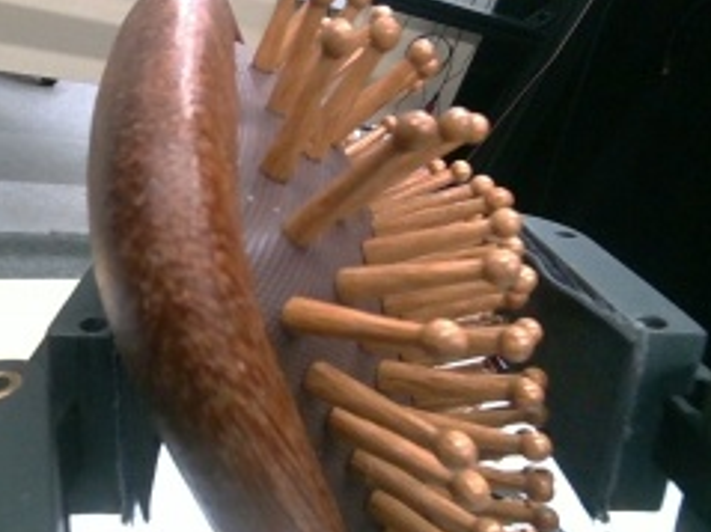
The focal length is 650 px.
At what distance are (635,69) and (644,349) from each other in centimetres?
145.7

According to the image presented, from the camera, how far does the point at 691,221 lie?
1.33 meters

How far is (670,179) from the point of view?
1358mm

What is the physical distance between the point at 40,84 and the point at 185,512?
6.245 feet

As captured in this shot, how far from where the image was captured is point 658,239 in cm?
138.7

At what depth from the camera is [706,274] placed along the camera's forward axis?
1.32 m

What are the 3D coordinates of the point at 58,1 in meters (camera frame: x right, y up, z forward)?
(-0.548, 0.488, 1.102)

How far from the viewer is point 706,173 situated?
1.30 m

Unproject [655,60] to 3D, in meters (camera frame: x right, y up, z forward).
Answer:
(0.595, 0.414, 1.355)

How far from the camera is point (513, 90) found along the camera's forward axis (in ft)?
4.41

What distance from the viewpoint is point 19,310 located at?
0.32 meters

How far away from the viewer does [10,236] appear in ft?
4.08

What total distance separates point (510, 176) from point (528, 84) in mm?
212

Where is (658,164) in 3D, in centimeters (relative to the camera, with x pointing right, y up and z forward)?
(60.2, 20.6, 137.3)

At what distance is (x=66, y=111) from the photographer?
1749mm
